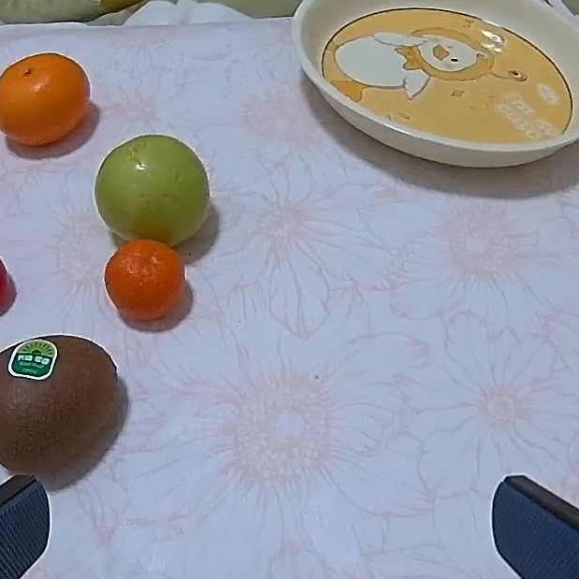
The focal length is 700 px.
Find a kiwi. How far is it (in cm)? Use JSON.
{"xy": [45, 398], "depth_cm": 25.8}
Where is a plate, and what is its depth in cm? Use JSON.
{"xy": [455, 68], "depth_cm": 42.3}
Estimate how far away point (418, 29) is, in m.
0.449
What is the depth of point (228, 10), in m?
0.715
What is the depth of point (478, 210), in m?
0.361
